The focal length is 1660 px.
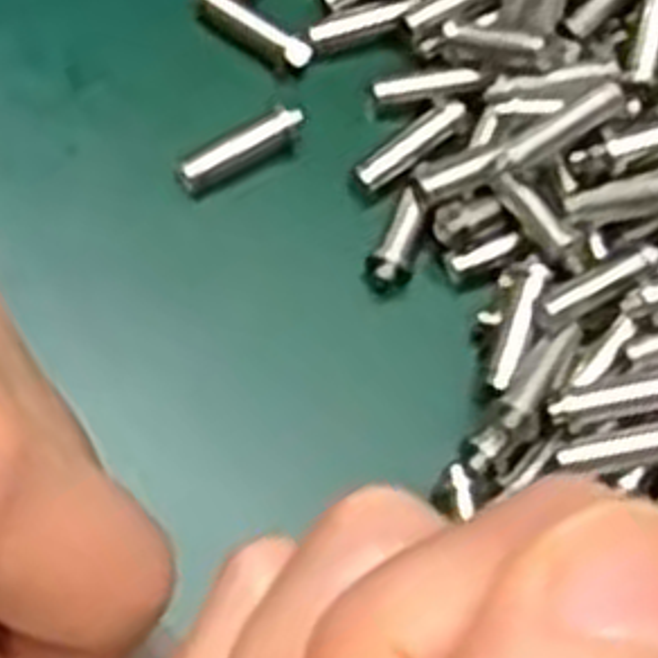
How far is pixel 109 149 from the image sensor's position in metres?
0.26

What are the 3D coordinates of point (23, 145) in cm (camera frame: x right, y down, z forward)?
(-4.9, -2.9, 26.3)

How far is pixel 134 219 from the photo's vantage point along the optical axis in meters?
0.26

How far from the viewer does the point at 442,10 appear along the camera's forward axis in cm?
26.3

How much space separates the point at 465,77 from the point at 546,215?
3.1cm

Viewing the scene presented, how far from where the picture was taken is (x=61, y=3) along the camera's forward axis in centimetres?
27.1

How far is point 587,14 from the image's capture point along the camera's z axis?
0.846 ft

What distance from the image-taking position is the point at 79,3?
27.2cm

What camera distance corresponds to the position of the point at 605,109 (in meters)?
0.24

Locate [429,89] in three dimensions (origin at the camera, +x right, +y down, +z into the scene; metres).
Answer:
(0.016, -0.039, 0.265)

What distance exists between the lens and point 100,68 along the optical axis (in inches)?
10.50

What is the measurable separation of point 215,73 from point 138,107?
0.01m

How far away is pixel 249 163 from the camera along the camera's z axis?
0.858 feet

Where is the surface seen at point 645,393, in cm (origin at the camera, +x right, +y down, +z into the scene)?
(4.4, 0.9, 23.6)
